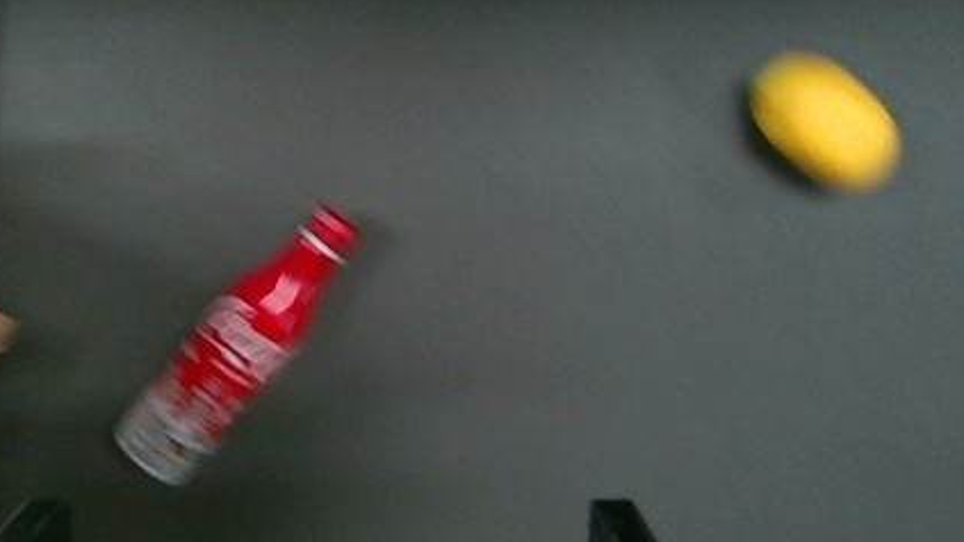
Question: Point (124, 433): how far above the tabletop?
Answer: It's 0.6 inches up.

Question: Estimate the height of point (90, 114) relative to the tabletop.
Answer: It's 0.0 inches up.

